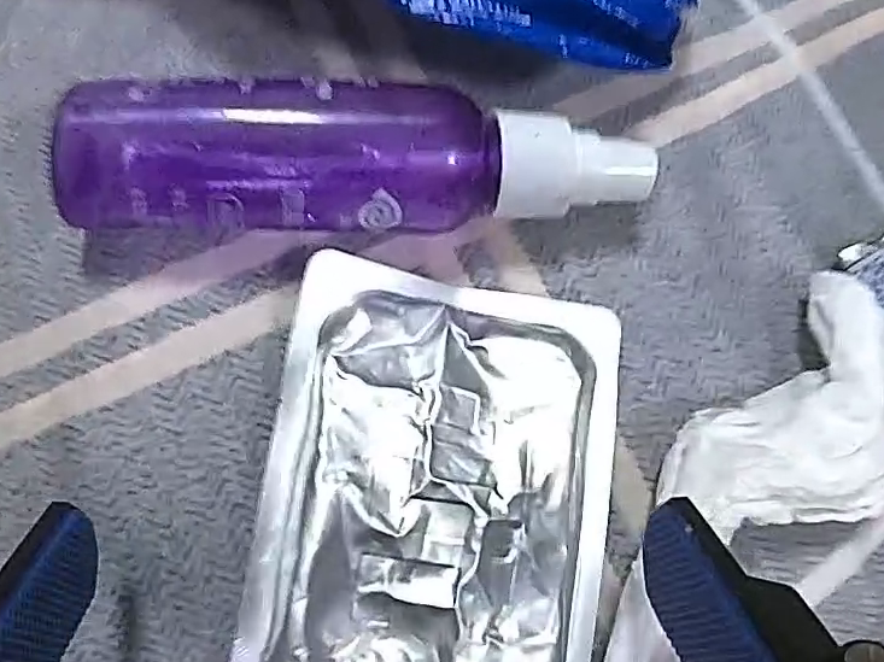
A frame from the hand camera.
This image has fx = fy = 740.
(1) Which way should I push the crumpled white wrapper to get it closer to the silver foil blister pack: right or left, from the camera's view? Return JSON.
Solution: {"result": "left"}
(2) Knock the purple spray bottle at (285,156) into the silver foil blister pack: which way does the silver foil blister pack go on camera, right or left? Return JSON.
Solution: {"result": "right"}
(3) Once the image is turned upside down by a half-turn rotation, is the crumpled white wrapper on the right or left of the purple spray bottle at (285,156)? Return JSON.
Solution: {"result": "left"}
